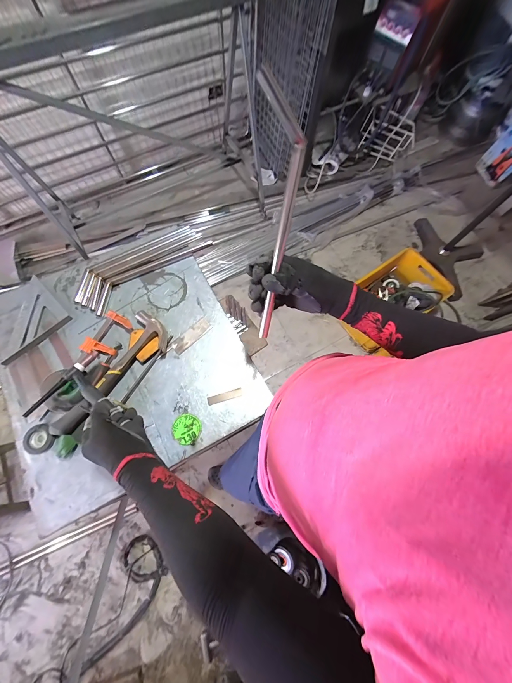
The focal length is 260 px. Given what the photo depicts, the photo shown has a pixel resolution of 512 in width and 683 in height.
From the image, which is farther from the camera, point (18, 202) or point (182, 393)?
point (18, 202)

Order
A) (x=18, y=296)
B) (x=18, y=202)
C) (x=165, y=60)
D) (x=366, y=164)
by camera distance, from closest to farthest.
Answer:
(x=18, y=296), (x=165, y=60), (x=18, y=202), (x=366, y=164)

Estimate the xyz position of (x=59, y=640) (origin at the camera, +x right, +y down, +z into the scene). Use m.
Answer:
(-0.885, 1.349, 1.155)

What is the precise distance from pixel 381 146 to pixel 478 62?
2.185 ft

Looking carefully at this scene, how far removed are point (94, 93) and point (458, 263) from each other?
257.8 centimetres

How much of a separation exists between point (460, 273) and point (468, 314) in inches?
13.32

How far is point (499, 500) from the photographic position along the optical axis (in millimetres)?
154

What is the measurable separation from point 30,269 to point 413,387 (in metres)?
2.277

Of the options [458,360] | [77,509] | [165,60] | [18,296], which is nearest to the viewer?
[458,360]

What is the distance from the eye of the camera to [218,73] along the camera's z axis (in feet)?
5.760

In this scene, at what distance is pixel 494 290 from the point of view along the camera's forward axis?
174.4cm

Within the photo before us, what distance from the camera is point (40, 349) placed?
0.637 metres

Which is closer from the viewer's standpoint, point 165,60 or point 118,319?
point 118,319

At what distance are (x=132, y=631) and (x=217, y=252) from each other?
2002mm

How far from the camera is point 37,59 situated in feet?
4.234

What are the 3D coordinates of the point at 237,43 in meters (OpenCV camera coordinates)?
(-0.092, -1.512, 1.300)

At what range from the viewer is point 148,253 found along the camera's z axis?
735 mm

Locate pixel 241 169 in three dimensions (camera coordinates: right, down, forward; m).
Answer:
(-0.117, -1.353, 2.014)

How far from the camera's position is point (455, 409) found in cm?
20.6

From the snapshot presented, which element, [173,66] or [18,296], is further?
[173,66]

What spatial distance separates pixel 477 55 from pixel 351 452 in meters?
2.795

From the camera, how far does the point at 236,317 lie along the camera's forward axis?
1130mm

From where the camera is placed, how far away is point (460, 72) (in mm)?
1813
